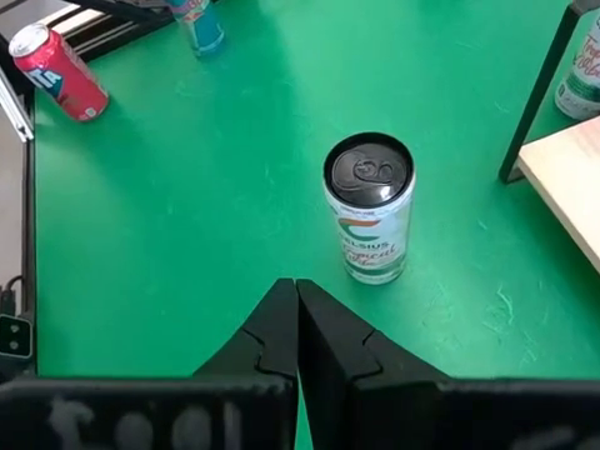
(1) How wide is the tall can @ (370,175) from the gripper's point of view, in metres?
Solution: 0.049 metres
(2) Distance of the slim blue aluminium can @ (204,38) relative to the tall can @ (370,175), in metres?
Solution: 0.406 metres
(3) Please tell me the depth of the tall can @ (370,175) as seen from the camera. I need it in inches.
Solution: 9.8 inches
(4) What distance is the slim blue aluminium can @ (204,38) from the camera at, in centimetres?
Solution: 55.4 centimetres
